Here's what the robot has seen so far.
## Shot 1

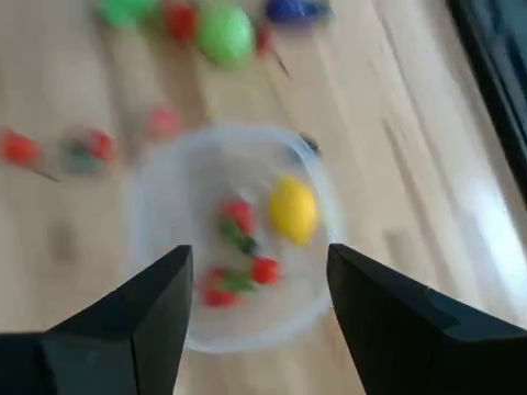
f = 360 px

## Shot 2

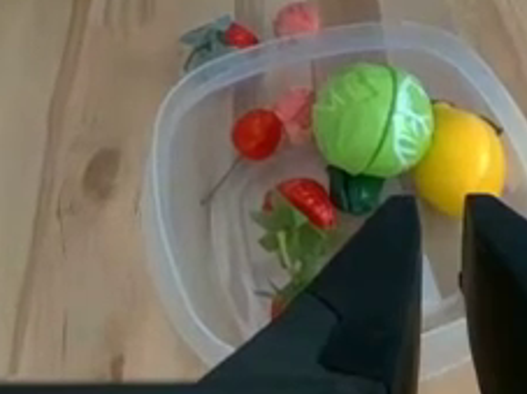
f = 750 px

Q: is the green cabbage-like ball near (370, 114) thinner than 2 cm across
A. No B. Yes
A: A
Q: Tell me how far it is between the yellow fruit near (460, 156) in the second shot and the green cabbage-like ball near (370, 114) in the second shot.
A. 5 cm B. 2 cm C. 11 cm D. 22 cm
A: A
